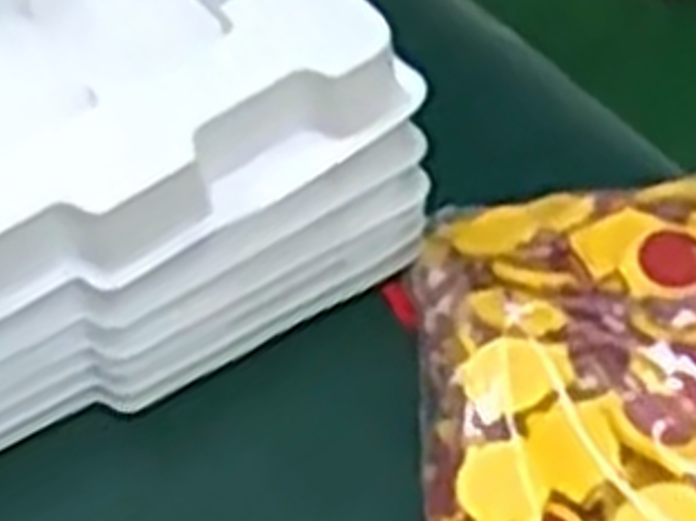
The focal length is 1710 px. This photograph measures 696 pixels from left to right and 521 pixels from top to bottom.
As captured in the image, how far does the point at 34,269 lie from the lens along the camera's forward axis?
38.0cm

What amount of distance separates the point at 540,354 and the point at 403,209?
0.215ft

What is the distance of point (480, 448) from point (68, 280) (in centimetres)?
9.9

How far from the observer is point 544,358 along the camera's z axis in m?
0.38

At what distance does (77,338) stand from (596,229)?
12.5cm

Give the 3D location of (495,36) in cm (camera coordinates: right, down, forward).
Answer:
(4.9, -7.4, 57.2)

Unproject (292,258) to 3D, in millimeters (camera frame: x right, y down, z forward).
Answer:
(-14, -1, 417)

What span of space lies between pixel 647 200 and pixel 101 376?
5.37 inches

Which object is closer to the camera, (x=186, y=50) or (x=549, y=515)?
(x=549, y=515)

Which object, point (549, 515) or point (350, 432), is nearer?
point (549, 515)

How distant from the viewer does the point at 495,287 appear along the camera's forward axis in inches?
16.01

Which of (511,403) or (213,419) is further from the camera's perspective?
(213,419)

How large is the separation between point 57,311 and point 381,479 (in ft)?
0.27

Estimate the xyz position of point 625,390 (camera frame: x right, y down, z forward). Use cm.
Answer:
(6.0, 2.8, 37.6)

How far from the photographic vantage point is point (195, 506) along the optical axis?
1.259 feet

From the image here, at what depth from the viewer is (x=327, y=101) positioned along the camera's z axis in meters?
0.40

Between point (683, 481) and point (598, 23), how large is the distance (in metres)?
0.23

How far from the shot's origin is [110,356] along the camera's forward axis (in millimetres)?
404

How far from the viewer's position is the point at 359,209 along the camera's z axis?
1.377ft

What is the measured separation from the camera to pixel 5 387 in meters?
0.40

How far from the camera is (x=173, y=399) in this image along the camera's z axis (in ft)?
1.39
